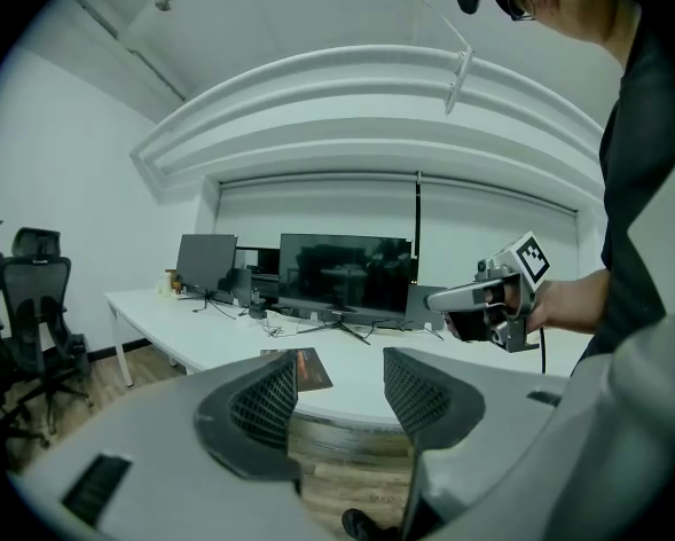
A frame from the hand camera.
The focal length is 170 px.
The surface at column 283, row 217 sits 51 inches from the camera.
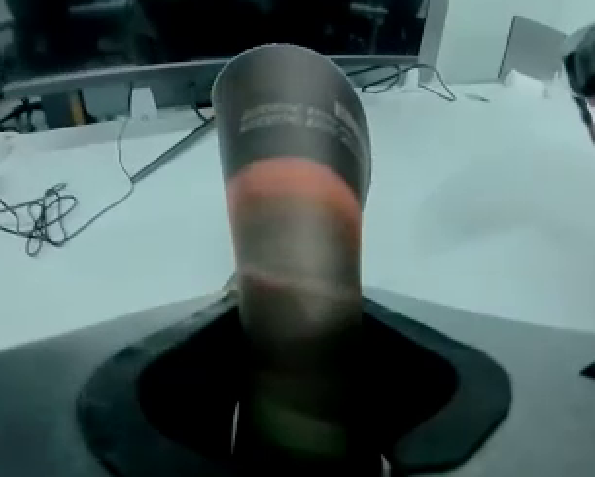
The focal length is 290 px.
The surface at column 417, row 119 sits 20 inches from the camera.
